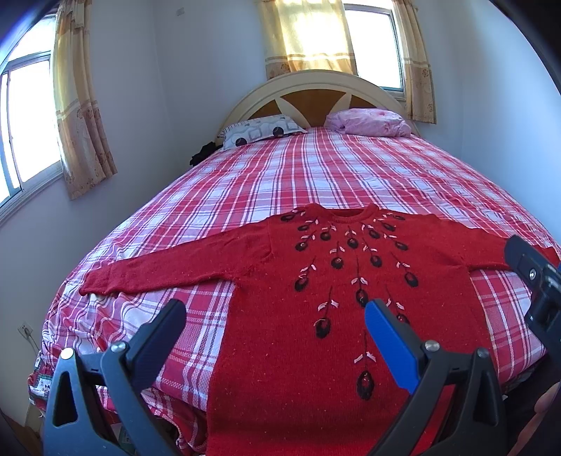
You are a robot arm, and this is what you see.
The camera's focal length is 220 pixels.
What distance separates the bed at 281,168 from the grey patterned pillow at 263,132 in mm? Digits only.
756
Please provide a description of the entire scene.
A red long-sleeved garment with dark oval decorations is spread out on a bed in a room with pale walls. The bed has a red and white plaid cover, two pillows and a curved headboard, and there are windows with light-coloured curtains. Dark gripper parts, one with a blue section, are visible in the foreground.
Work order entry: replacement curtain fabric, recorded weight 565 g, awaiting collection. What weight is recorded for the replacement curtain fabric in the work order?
The recorded weight is 565 g.
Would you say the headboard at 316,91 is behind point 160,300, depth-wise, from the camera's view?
Yes
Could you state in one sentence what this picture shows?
The picture shows a red garment laid out on a bed in a bedroom, with robotic gripper parts in the foreground.
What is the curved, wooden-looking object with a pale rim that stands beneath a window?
It is the headboard of a bed.
